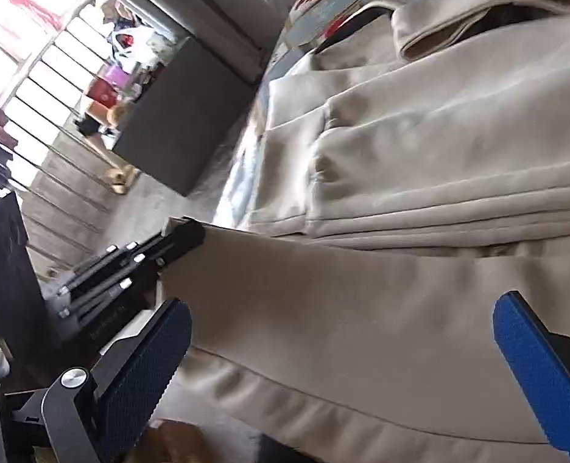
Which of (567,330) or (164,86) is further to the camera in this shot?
(164,86)

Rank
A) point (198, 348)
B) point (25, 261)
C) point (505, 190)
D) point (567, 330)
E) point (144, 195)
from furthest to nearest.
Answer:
1. point (144, 195)
2. point (198, 348)
3. point (25, 261)
4. point (505, 190)
5. point (567, 330)

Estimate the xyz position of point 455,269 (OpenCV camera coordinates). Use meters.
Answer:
(0.081, 0.020, 0.167)

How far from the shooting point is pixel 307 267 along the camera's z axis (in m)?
0.225

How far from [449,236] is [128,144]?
55.44 inches

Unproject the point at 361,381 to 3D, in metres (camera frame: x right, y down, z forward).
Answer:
(0.036, 0.077, 0.178)

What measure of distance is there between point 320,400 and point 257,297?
3.04 inches

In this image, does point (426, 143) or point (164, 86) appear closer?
point (426, 143)

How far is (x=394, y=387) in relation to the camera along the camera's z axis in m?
0.164

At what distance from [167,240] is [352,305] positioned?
124mm

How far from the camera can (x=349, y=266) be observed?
0.692 ft

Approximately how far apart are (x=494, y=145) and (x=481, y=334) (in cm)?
10.2

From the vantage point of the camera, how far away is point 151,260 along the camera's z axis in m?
0.224

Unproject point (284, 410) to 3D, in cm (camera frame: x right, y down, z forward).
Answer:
(-0.3, 10.1, 19.5)

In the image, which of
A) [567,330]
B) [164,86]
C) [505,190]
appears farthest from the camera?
[164,86]

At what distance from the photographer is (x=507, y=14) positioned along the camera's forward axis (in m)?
0.203

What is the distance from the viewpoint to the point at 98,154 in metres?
2.247

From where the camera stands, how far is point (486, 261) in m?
0.157

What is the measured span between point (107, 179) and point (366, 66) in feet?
7.897

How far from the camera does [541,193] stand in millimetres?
138

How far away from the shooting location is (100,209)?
2.304 m

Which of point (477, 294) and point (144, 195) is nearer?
point (477, 294)

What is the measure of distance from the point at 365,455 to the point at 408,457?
0.074ft
